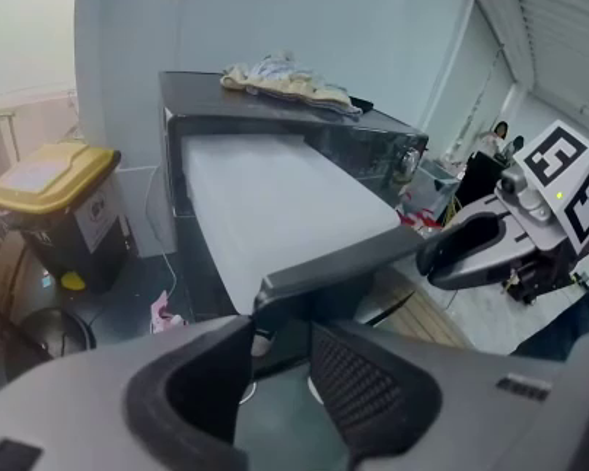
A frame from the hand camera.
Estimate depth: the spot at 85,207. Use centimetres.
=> 54.1 cm
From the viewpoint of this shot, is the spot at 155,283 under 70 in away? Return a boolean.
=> True
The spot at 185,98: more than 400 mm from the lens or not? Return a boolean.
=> False
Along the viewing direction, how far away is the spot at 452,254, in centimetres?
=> 20.9 cm
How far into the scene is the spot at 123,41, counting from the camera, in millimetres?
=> 458 mm
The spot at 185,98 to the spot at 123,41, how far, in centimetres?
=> 68.1 cm
